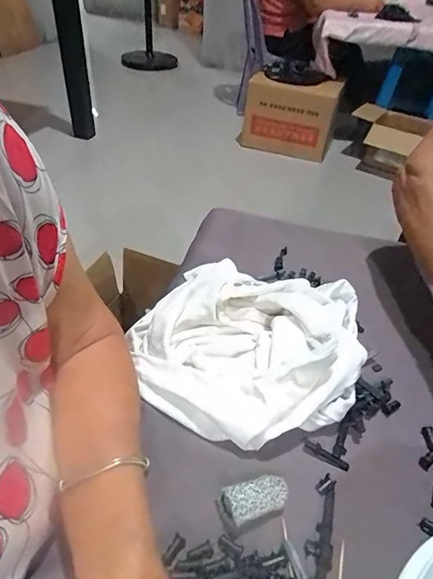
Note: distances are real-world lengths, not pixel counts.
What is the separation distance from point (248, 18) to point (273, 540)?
234.0cm

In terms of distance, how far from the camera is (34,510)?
0.236m

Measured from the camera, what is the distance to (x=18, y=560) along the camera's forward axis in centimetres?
22.9

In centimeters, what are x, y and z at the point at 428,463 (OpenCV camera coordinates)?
(16.1, 13.2, 31.4)

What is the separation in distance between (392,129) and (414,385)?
158.7 cm

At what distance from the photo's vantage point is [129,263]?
0.849 meters

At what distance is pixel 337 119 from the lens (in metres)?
1.998

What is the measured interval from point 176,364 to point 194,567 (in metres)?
0.146

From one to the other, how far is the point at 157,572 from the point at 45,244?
0.189 metres

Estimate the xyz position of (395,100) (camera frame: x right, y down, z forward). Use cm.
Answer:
(97.8, -102.8, 226.0)

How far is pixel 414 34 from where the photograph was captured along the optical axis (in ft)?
5.600

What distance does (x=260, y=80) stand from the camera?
5.975 feet

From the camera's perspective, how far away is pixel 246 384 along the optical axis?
0.327 metres

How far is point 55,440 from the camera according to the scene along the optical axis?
10.74 inches

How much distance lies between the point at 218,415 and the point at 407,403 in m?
0.169

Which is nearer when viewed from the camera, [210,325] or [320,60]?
[210,325]

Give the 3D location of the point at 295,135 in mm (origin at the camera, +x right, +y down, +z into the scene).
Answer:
(343, -669, 1804)

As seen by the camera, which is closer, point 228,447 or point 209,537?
point 209,537

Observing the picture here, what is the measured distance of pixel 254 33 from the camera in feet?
6.706

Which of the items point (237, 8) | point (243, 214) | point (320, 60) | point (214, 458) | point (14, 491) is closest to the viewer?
point (14, 491)

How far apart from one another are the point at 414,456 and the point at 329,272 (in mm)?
276

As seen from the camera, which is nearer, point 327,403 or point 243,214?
point 327,403

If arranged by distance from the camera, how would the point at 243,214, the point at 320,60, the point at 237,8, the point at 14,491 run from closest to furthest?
1. the point at 14,491
2. the point at 243,214
3. the point at 320,60
4. the point at 237,8
